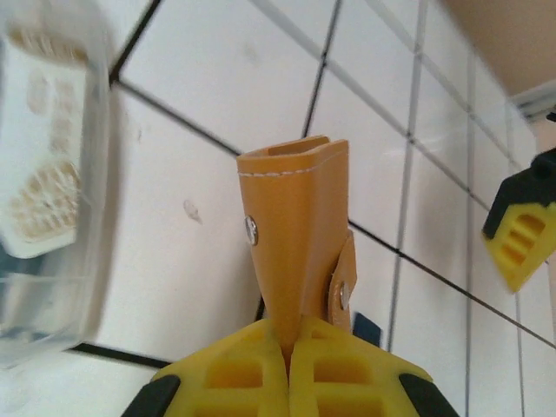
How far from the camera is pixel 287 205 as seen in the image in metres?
0.069

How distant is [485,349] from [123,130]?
1.041ft

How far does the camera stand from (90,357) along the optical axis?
0.118 meters

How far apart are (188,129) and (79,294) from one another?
8.3cm

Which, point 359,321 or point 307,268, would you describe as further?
point 359,321

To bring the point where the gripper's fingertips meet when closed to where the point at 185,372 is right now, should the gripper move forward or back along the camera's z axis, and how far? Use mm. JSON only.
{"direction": "back", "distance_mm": 28}

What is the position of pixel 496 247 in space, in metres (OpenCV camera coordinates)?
(0.102, 0.016, 0.159)

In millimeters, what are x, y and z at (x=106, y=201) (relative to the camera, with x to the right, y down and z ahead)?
(-66, -4, 131)

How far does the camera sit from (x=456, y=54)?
1.240 feet

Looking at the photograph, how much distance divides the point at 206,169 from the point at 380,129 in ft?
0.499

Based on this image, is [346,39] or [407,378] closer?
[407,378]

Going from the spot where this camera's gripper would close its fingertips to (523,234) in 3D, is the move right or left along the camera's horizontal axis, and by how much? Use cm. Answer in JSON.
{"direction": "right", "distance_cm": 10.2}

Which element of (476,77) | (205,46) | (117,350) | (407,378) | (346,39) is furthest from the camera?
(476,77)

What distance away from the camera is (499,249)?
15.8 centimetres

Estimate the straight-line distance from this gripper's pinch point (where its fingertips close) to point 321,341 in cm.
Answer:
2.0

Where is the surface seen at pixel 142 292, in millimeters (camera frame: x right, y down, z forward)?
(-53, 31, 133)

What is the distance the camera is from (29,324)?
109 millimetres

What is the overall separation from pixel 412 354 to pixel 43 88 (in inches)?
9.57

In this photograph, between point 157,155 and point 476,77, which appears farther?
point 476,77

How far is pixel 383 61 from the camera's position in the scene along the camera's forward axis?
0.913 feet

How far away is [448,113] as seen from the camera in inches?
13.16

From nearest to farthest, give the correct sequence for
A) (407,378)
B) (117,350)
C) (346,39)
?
(407,378) < (117,350) < (346,39)

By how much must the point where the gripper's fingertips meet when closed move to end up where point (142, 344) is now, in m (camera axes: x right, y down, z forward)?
(-0.053, 0.016, 0.036)

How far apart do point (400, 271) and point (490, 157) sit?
9.07 inches

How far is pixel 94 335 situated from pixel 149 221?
1.81 inches

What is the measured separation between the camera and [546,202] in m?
0.129

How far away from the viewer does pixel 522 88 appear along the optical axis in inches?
20.80
